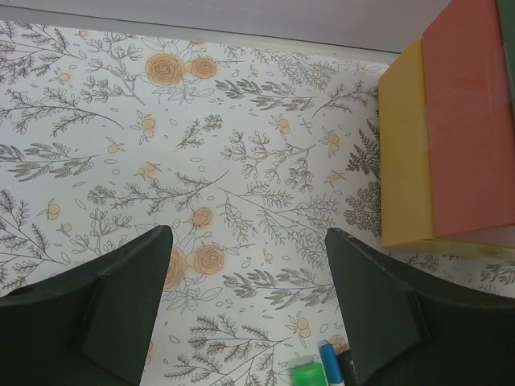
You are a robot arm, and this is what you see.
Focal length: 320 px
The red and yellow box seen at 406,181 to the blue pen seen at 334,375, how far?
185 millimeters.
